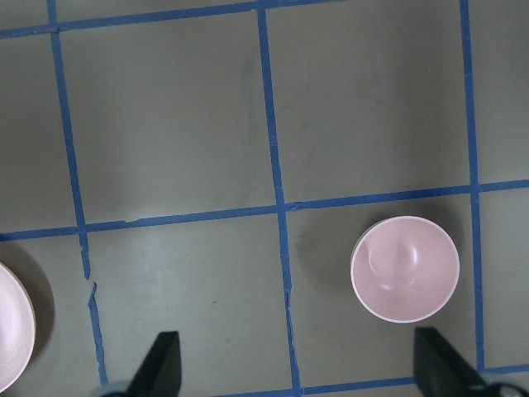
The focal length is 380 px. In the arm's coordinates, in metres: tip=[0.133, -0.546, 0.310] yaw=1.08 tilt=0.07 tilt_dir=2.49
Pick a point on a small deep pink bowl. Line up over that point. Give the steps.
Small deep pink bowl: at (405, 260)
Going straight down, the gripper lands at: (275, 237)
Gap right in the image ≈ 0.160 m
Gap up in the image ≈ -0.031 m
Image right, in the arm's axes = (cos(yaw), sin(yaw)) = (cos(1.08), sin(1.08)) = (0.471, 0.882)
Image up, in the arm's axes = (-sin(yaw), cos(yaw)) = (-0.882, 0.471)
Move = gap right × image right + gap up × image up = 0.160 × (0.471, 0.882) + (-0.031) × (-0.882, 0.471) = (0.103, 0.127) m
Goal = tip + move = (0.133, -0.546) + (0.103, 0.127) = (0.236, -0.419) m
Distance to move = √(0.103² + 0.127²) = 0.164 m
Lined up before the move (within 0.02 m)? 0.164 ≥ 0.02, so no
